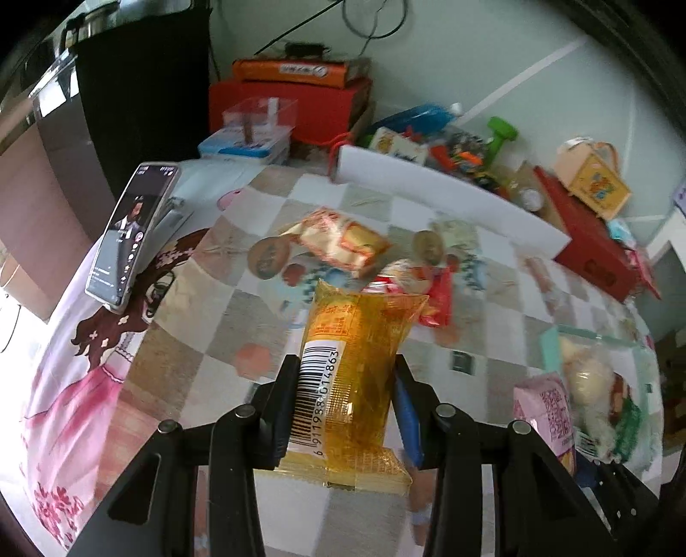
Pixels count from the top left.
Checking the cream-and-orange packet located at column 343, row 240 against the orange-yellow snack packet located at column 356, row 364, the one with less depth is the orange-yellow snack packet.
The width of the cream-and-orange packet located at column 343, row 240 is 4.6 cm.
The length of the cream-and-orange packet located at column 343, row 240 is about 7.7 cm.
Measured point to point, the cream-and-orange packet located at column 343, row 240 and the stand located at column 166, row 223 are 21.3 cm apart.
